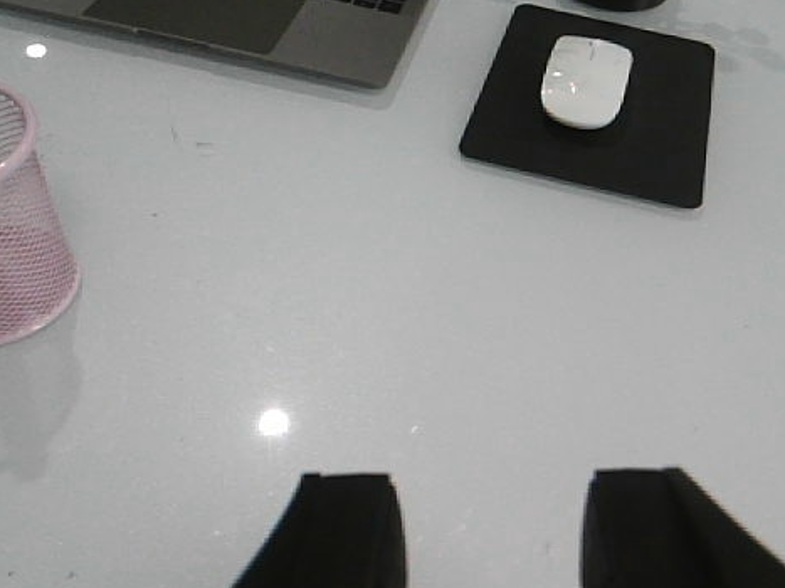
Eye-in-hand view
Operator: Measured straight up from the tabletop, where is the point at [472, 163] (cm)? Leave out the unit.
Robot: 0.0
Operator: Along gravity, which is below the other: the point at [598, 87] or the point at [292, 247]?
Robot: point at [292, 247]
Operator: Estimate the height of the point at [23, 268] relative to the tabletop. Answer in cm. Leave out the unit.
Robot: 3.8
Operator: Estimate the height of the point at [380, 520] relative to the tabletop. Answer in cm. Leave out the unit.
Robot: 26.0
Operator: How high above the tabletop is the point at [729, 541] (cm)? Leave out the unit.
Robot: 26.6
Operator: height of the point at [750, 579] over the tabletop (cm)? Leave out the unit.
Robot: 27.0
